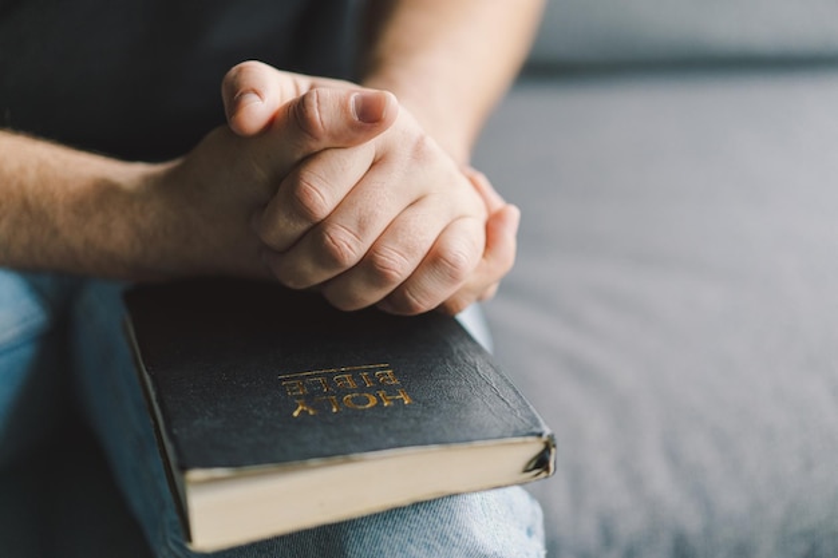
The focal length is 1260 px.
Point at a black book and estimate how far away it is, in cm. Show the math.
Location: (319, 408)
Opposite edges: (142, 380), (552, 440)
Span in pixels = √((552 − 142)² + (440 − 380)²) = 414 px
Real span ≈ 15.5 cm
Depth = focal length × real span ÷ span in pixels = 1260 × 15.5 ÷ 414 = 47.2 cm
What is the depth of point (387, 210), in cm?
52.3
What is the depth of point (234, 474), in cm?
42.8
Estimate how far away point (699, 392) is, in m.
0.664
